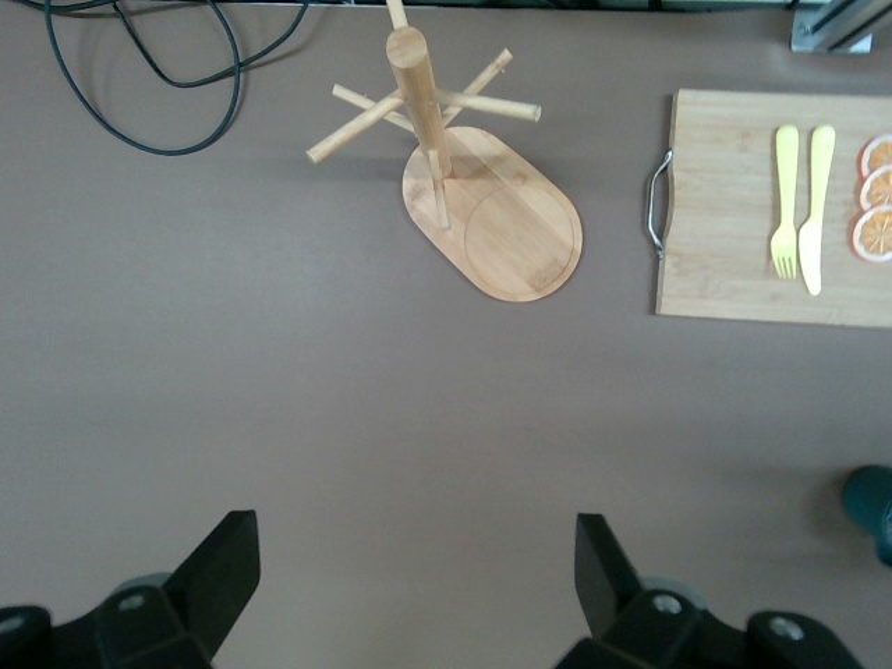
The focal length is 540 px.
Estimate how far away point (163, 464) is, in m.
0.64
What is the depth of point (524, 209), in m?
0.59
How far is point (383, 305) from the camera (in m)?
0.62
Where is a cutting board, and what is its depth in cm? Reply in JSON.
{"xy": [717, 271], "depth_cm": 57.7}
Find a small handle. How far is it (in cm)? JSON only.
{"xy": [666, 159], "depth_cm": 57.6}
